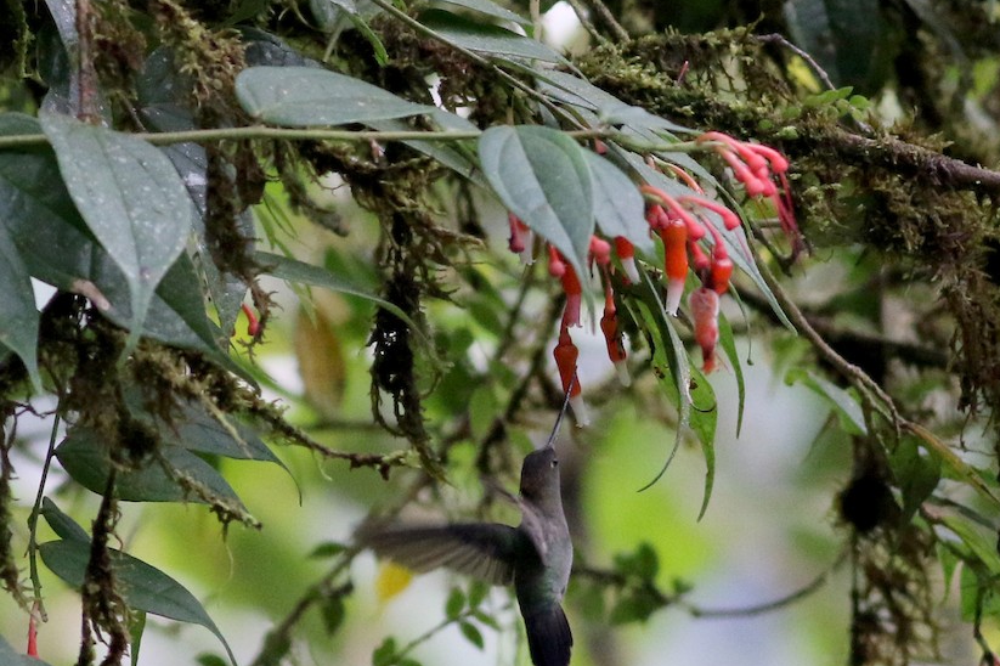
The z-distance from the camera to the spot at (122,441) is 83.6 cm.
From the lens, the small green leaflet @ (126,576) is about 88.3 cm away.
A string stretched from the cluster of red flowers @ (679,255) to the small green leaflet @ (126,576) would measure 27.1 cm.
